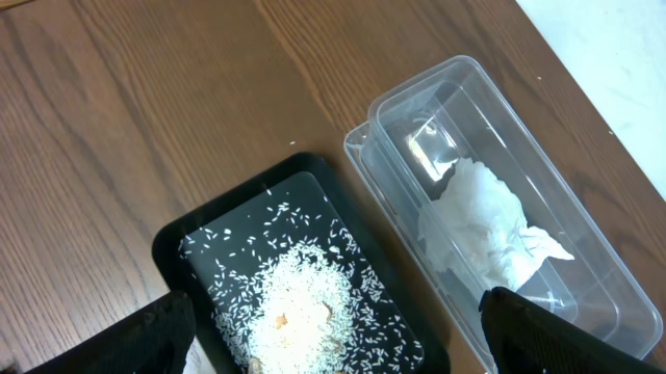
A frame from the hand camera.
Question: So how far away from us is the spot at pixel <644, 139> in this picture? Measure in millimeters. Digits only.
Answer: 452

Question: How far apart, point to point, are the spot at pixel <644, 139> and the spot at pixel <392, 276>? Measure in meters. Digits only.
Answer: 0.397

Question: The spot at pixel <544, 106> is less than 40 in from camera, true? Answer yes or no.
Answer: Yes.

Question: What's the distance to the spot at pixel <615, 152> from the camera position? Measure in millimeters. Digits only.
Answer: 476

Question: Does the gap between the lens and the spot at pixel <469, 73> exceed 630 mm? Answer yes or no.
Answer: No.

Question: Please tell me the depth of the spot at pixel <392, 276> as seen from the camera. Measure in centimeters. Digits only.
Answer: 37.6

